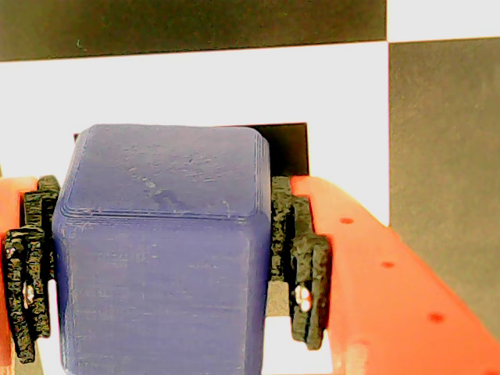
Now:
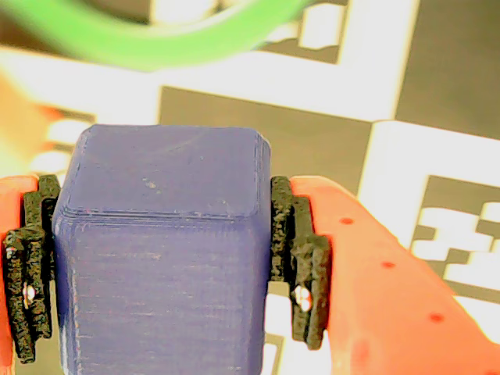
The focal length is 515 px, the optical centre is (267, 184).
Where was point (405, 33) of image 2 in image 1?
out of view
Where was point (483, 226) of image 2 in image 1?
out of view
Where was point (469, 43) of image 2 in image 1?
out of view
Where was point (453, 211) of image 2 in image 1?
out of view
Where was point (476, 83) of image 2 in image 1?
out of view
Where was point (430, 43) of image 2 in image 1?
out of view
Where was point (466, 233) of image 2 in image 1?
out of view
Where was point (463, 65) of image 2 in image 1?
out of view
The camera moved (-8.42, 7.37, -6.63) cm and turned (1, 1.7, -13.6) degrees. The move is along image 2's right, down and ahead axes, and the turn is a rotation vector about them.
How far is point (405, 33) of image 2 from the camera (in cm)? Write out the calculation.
Same point in image 1: out of view, so can't triangulate
Depth ≈ 13.2 cm
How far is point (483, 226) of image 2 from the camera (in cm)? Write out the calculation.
Same point in image 1: out of view, so can't triangulate
Depth ≈ 14.8 cm
